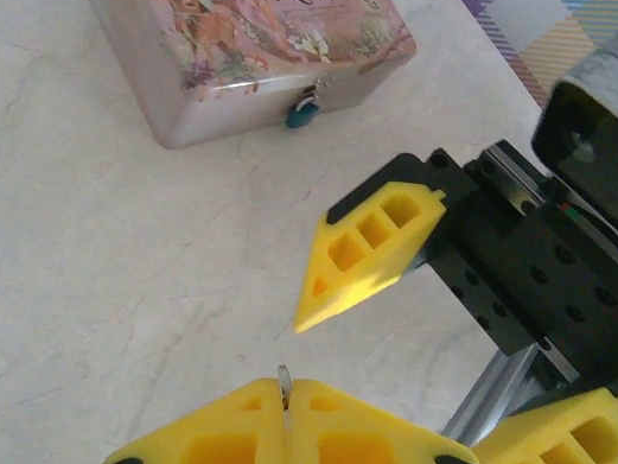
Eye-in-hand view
Q1. Verify: the pink box at (230, 27) has smaller depth from the camera than the padlock at (303, 113). Reply YES or NO.
A1. YES

Q2. Verify: the surface at (472, 402) has smaller depth from the camera than the surface at (57, 417). Reply YES or NO.
A2. NO

Q3. Verify: the surface at (567, 235) has smaller depth from the camera than the surface at (564, 107). Reply YES or NO.
A3. NO

Q4. Verify: the surface at (90, 291) has smaller depth from the camera than the surface at (227, 196). Reply YES or NO.
A4. YES

